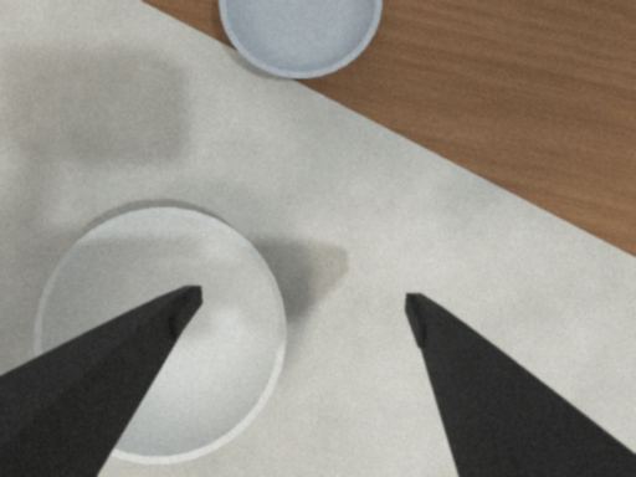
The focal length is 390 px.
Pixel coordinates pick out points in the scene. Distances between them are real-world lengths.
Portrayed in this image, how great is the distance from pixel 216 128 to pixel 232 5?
58 millimetres

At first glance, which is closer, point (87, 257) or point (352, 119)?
point (87, 257)

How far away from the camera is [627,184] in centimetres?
19.5

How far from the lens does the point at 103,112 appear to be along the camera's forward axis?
19.8 cm

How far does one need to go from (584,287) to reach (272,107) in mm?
178

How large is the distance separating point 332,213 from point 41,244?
0.145 meters

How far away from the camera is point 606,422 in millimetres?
185

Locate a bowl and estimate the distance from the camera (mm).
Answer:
(211, 348), 185 mm

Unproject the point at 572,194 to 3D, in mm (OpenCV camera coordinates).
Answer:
(127, -22, 195)

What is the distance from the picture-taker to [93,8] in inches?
7.96

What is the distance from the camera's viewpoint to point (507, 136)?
0.198 metres

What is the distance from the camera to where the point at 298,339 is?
0.189 m

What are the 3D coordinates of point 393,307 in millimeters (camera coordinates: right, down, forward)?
(37, 34, 190)

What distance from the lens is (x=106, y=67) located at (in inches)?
7.86

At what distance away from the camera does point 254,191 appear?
194 millimetres

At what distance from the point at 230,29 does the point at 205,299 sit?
12.7 centimetres
